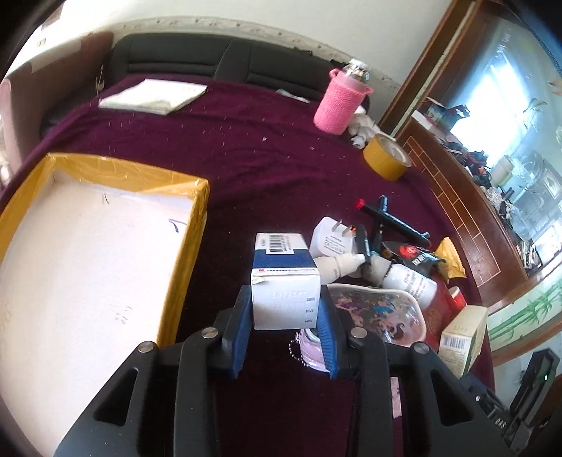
- whats closer to the camera the white plug adapter or pixel (248, 323)
- Pixel (248, 323), by the look of it.
- Find the pink knitted-sleeve bottle. Give the pixel, then the depth in m.
- (339, 102), 0.370 meters
- The small white-and-blue cardboard carton is how far from the camera?
- It's 0.105 meters away.
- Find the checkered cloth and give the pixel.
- I can't see the checkered cloth here.
- Please report the distance between the lens and pixel (419, 352).
- About 0.060 meters.
- If I drew a straight line from pixel (285, 169) to the folded white paper at (155, 95), how long would it be?
- About 0.321 meters apart.
